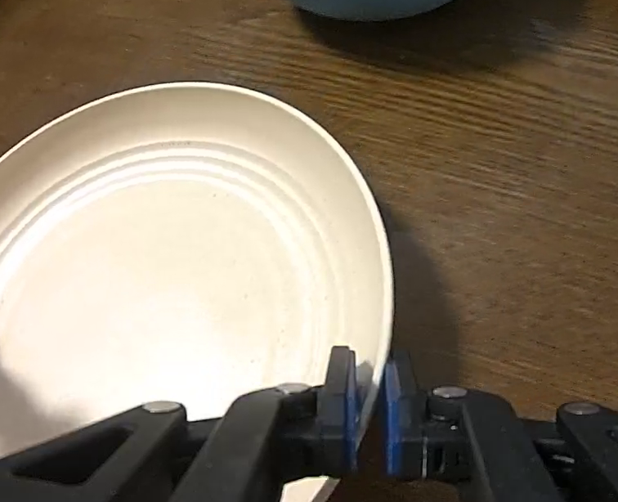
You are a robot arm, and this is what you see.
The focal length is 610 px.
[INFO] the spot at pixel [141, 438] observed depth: 80 millimeters
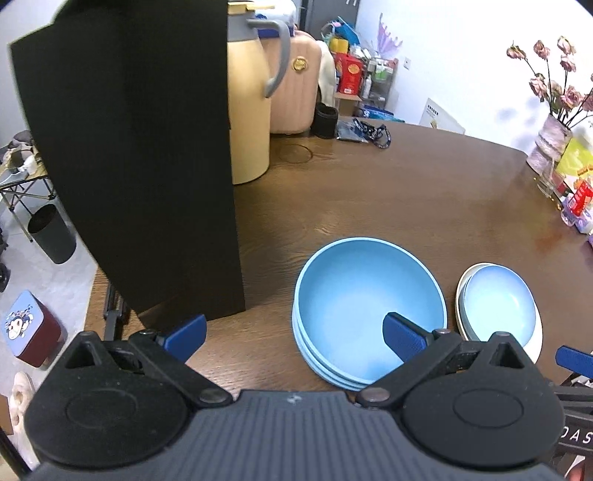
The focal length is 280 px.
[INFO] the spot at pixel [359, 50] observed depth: 1763 millimeters
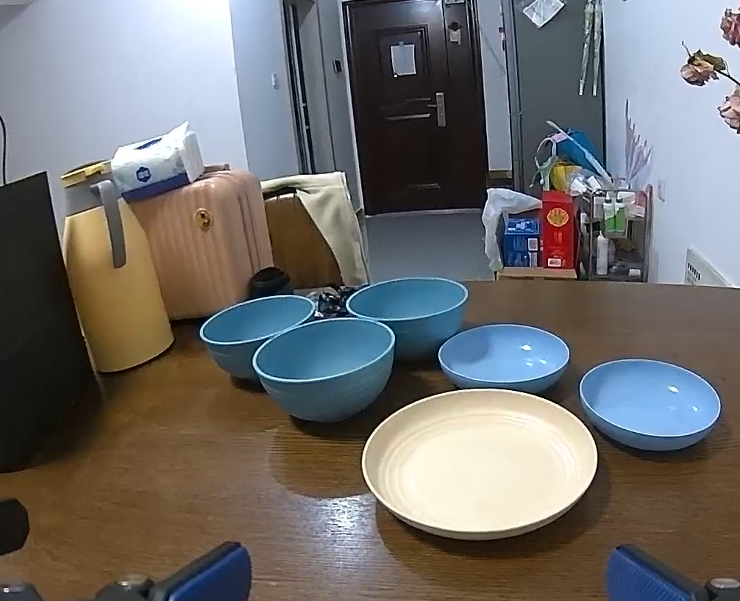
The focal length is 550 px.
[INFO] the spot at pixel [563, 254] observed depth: 2091 millimeters
